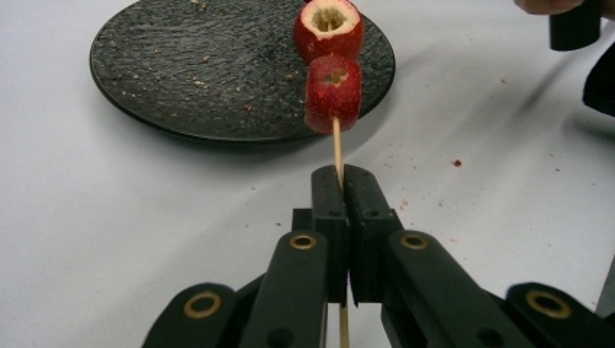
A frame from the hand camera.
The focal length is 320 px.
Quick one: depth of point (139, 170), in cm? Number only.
17.4
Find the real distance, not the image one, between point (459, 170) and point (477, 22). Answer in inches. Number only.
9.1
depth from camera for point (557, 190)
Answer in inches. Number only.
7.6
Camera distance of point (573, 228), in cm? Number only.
17.5
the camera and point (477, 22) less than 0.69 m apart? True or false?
true
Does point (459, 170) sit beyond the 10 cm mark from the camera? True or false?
true
